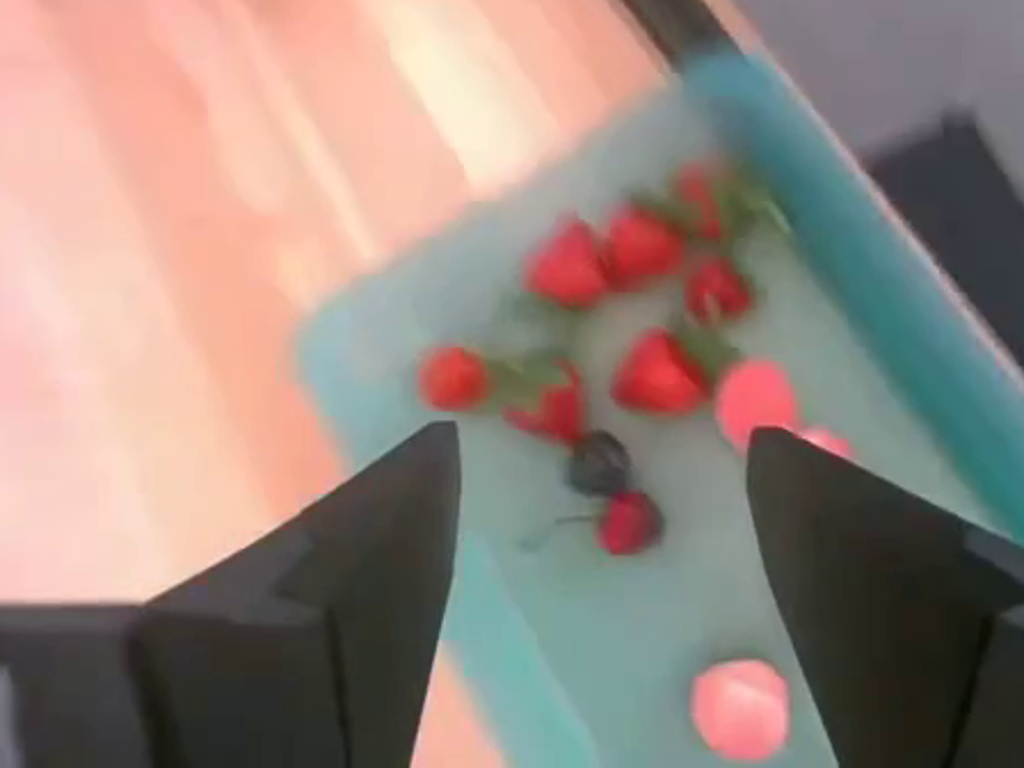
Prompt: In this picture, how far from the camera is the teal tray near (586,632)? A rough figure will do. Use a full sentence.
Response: The camera is separated from the teal tray near (586,632) by 27 centimeters.

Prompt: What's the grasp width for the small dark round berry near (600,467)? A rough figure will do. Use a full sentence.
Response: For the small dark round berry near (600,467), the width is 2 centimeters.

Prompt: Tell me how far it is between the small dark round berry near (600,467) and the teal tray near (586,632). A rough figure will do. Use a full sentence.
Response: The distance separating the small dark round berry near (600,467) and the teal tray near (586,632) is roughly 6 centimeters.

